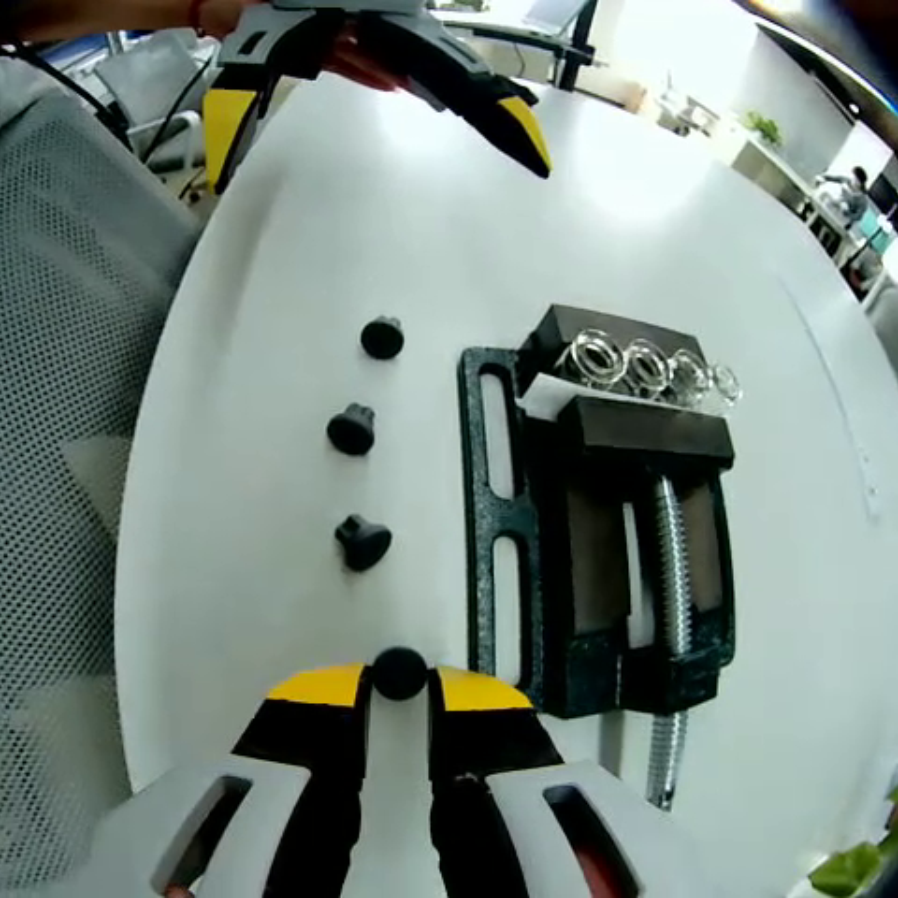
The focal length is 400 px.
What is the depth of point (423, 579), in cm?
14.2
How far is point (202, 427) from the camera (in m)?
0.158
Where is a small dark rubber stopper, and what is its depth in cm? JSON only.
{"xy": [363, 541], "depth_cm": 13.2}
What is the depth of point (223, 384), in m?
0.164
